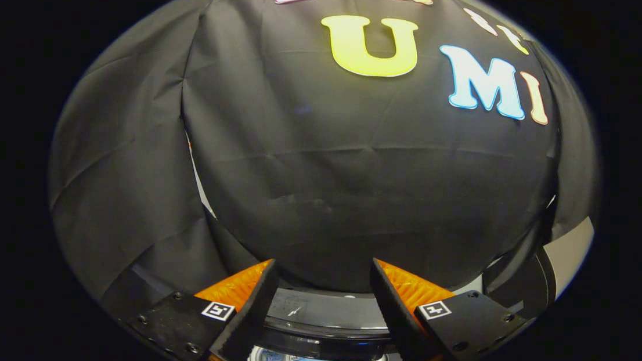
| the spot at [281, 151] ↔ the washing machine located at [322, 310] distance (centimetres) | 50.3 |
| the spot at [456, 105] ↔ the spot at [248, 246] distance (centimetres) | 98.0 |
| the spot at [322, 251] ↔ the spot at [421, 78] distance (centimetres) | 81.5 |
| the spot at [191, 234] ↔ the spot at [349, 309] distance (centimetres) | 55.9 |
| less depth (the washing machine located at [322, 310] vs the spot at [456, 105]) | washing machine located at [322, 310] |
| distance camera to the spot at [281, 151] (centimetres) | 58.2 |
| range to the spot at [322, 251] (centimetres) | 69.8 |
